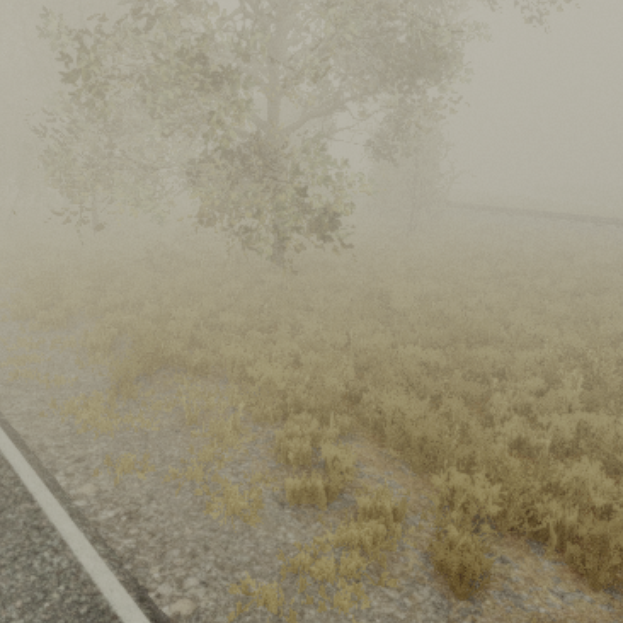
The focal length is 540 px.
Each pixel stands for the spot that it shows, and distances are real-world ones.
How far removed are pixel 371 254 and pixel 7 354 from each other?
11.6 m

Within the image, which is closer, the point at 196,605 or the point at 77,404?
the point at 196,605

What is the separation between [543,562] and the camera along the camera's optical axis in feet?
17.9

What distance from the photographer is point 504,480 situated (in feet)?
19.2

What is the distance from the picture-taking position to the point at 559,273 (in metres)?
16.5

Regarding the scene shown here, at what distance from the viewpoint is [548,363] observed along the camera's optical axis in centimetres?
941

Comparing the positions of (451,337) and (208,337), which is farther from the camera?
(451,337)

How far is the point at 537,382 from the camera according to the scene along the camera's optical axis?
895 centimetres

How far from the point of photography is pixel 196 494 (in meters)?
5.98

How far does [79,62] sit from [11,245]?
10.2m

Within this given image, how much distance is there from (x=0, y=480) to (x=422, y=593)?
440cm

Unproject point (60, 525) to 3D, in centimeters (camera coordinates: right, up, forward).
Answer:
(-241, -203, 519)

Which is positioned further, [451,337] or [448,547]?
[451,337]

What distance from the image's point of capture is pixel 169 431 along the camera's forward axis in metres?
7.24

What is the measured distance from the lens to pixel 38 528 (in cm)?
511

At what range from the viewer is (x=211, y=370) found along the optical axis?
936 cm

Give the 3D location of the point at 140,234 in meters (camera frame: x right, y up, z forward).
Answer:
(-6.44, 2.92, 19.90)

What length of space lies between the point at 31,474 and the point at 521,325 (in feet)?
33.0

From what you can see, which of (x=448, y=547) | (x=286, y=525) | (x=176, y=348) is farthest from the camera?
(x=176, y=348)

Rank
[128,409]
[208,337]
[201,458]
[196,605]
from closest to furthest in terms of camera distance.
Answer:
1. [196,605]
2. [201,458]
3. [128,409]
4. [208,337]

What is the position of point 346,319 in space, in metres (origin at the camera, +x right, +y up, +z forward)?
(0.70, -0.14, 11.53)

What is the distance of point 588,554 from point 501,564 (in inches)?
32.2

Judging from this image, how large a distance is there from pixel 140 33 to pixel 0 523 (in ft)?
27.4
